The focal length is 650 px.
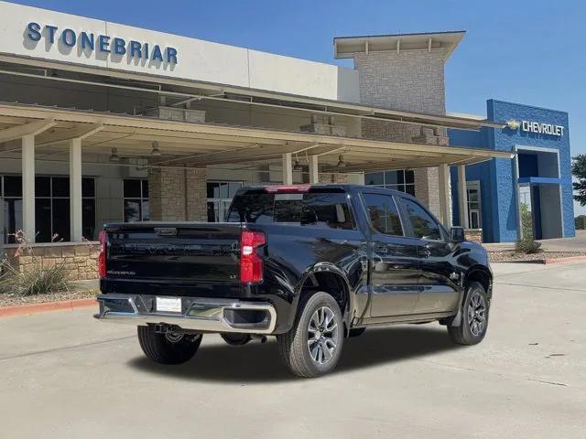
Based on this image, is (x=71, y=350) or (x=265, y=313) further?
(x=71, y=350)

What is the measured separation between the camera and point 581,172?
63219 millimetres

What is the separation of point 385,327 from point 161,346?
12.3ft

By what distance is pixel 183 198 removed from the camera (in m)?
24.2

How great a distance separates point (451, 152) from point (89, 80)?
1312cm

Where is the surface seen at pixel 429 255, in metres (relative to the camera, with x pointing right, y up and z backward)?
(1.59, -0.42, -7.52)

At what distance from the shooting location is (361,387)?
5898 millimetres

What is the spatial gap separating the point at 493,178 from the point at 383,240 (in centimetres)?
3165

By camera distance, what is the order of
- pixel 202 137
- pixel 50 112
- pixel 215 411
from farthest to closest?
1. pixel 202 137
2. pixel 50 112
3. pixel 215 411

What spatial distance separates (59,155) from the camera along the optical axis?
21469 mm

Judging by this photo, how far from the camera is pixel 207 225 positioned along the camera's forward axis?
578 centimetres

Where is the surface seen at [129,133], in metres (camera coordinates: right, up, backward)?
(-4.35, 2.28, -17.23)

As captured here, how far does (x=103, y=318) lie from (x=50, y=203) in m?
17.6

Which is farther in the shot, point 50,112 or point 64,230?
point 64,230

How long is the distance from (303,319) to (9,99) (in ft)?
55.4

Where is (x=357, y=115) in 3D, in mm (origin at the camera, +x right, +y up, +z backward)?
(2563, 4126, -25734)

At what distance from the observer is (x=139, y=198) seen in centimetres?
2477

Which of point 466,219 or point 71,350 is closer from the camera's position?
point 71,350

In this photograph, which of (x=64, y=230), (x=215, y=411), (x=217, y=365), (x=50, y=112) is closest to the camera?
(x=215, y=411)

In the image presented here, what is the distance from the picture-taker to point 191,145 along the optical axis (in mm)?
20141

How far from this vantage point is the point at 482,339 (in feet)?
27.4

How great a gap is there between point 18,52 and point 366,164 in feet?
46.4

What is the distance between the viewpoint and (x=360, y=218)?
6.82m
